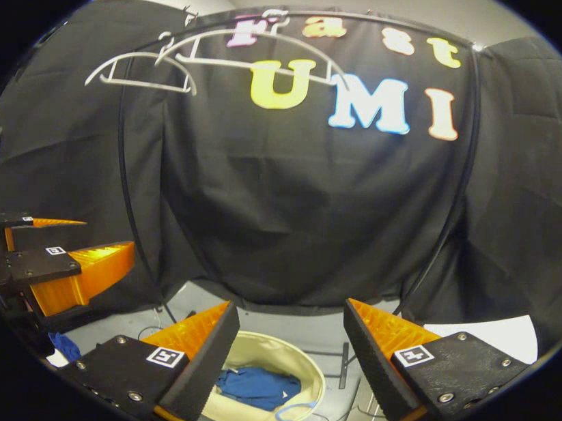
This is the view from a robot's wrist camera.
the point at (401,255) depth (from camera) = 36.7 inches
more remote of the point at (285,305) and the point at (427,226) = the point at (285,305)
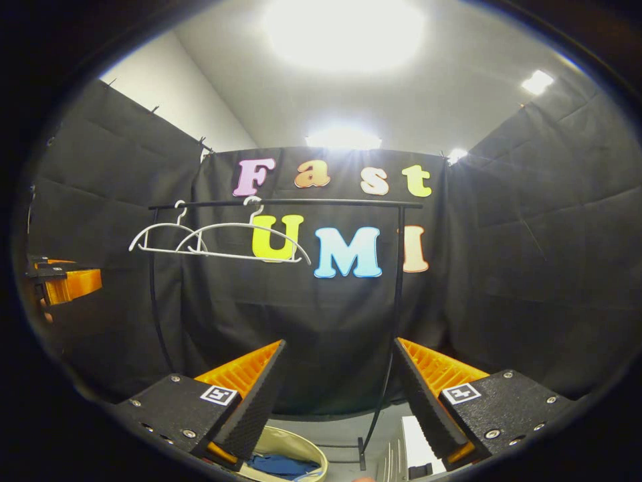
the point at (206,179) depth (from camera) = 50.9 inches
more remote of the point at (180,158) and the point at (439,132) = the point at (439,132)
